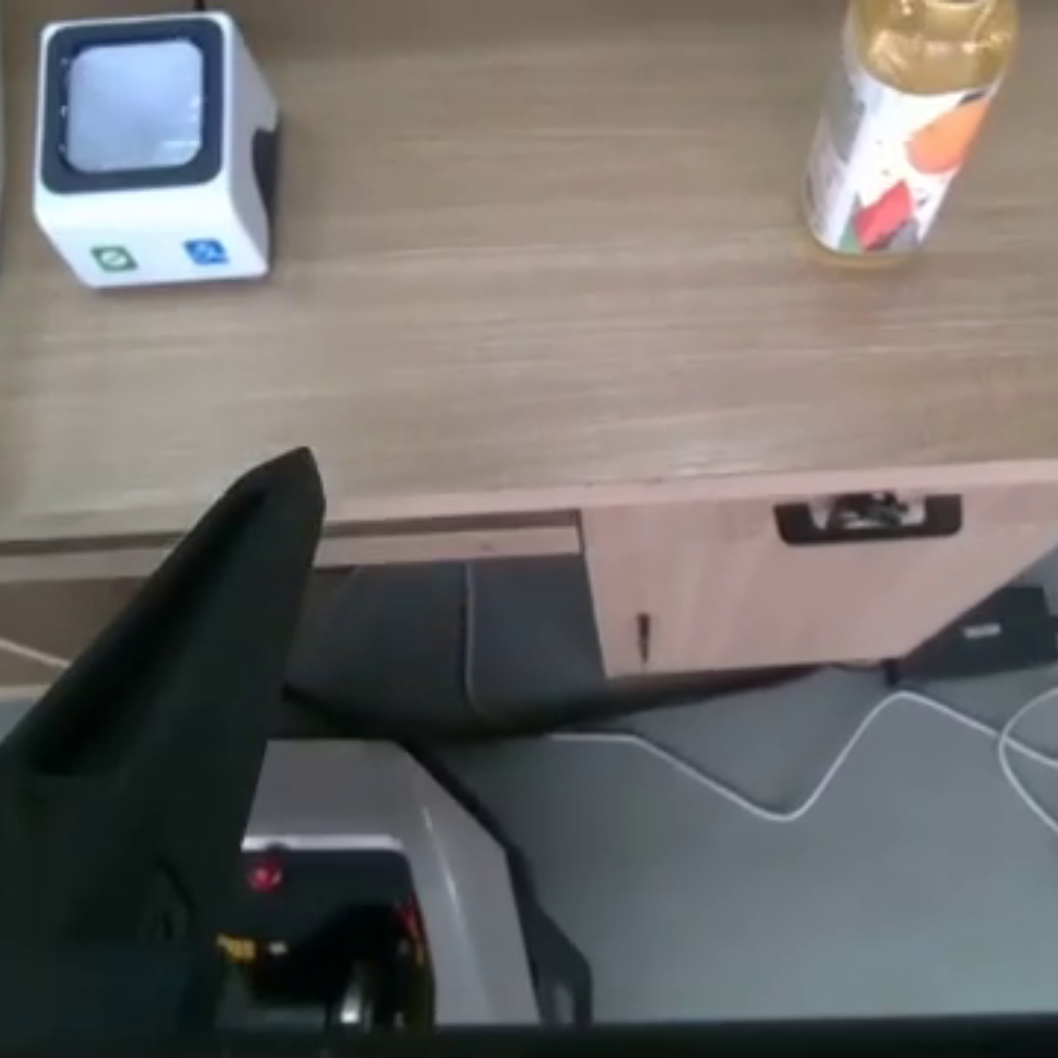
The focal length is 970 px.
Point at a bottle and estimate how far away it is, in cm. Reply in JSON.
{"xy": [924, 45], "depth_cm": 36.0}
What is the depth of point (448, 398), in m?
0.47
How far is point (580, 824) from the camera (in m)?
1.12
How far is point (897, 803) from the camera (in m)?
1.13
